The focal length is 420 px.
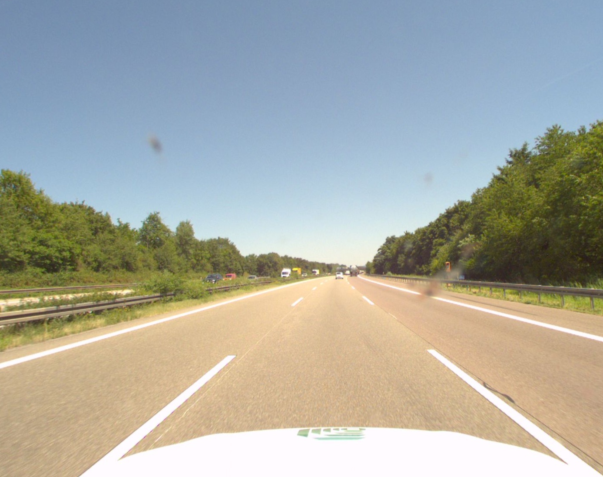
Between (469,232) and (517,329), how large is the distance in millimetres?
47619

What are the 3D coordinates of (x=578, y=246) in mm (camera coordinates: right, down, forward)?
(16186, 494, 23620)

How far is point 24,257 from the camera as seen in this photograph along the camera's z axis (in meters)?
44.8

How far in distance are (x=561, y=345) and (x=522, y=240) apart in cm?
2791

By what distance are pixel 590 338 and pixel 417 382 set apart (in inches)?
218

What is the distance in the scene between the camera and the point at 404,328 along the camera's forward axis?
10791mm

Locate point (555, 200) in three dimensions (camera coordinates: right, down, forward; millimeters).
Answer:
(17089, -2462, 27451)

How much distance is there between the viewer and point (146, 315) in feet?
53.4

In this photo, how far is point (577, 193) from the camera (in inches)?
935

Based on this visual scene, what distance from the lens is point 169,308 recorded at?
60.7 feet

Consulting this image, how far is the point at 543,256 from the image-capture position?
92.2 ft

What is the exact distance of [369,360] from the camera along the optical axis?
699cm

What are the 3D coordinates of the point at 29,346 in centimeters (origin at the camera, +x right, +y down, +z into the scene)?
(-619, 246, 989)

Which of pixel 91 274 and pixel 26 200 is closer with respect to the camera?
pixel 26 200

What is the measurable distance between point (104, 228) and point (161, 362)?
66.7 m

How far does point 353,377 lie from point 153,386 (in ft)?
9.04

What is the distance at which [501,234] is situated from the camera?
3247cm

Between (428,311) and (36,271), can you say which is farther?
(36,271)

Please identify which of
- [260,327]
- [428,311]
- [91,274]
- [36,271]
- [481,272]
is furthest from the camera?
[91,274]

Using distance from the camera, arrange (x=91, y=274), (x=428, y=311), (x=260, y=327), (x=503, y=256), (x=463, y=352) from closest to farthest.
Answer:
1. (x=463, y=352)
2. (x=260, y=327)
3. (x=428, y=311)
4. (x=503, y=256)
5. (x=91, y=274)

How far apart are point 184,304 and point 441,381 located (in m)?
16.9

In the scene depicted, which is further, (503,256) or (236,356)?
(503,256)

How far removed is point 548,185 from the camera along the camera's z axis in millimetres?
29192
